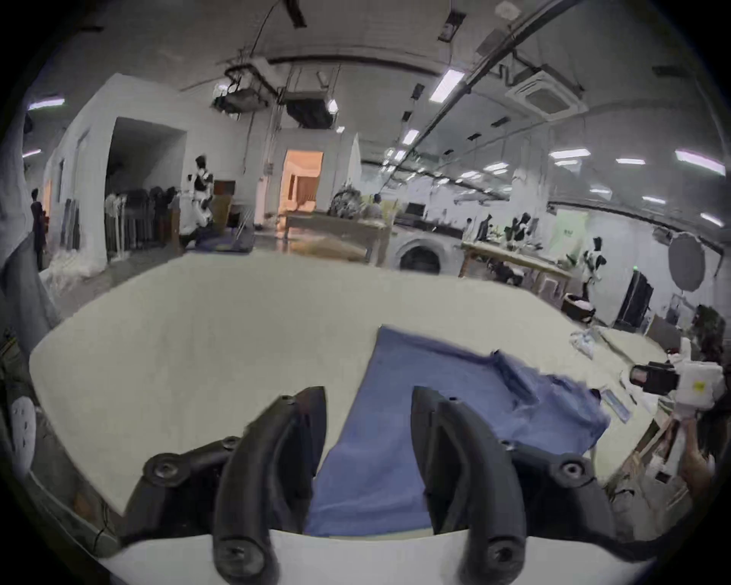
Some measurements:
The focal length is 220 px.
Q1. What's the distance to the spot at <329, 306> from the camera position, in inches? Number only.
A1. 24.5

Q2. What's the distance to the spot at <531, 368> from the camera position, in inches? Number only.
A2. 17.4

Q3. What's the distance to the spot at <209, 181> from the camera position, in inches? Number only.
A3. 105.9

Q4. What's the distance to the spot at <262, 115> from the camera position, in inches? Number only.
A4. 167.5

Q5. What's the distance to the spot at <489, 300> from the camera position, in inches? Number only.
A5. 35.8

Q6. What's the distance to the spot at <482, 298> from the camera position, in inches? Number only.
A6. 36.4

